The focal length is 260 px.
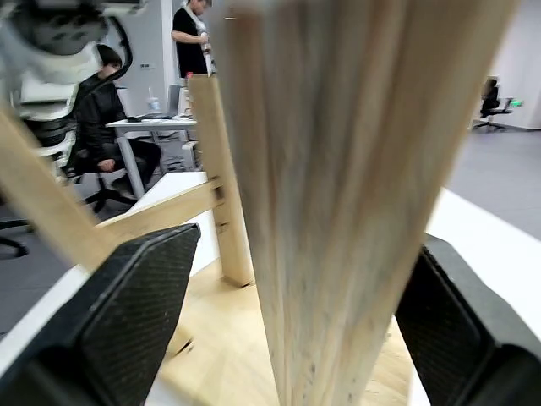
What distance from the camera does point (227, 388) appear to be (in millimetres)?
204

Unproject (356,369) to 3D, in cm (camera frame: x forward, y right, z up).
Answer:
(8.1, 2.4, -4.8)

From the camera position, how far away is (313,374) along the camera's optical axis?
87 mm

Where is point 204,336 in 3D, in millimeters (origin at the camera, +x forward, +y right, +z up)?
(248, -73, -116)

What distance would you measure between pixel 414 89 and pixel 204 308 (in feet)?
0.934

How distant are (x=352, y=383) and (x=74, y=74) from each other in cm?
29.2

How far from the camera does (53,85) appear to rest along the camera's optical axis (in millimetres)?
228

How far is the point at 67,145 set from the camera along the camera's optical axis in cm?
29.2

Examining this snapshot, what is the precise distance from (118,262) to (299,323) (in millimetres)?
54

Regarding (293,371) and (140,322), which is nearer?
(140,322)

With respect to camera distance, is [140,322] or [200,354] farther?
[200,354]

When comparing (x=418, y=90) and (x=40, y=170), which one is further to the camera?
(x=40, y=170)

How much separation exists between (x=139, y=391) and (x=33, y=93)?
288 millimetres

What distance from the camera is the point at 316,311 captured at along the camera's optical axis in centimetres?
7.5

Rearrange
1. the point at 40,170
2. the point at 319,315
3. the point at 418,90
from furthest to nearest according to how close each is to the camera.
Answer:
the point at 40,170
the point at 319,315
the point at 418,90

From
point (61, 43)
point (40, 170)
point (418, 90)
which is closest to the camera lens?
point (418, 90)

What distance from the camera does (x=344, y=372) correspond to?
82 mm

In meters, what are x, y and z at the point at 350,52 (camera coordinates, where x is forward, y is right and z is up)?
(0.046, 0.013, 0.030)

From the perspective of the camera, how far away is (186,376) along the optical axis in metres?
0.213

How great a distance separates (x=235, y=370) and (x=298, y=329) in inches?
6.70

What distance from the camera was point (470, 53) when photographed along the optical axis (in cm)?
4.3

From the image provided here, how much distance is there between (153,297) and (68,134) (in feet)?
1.033

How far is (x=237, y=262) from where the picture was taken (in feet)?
0.948
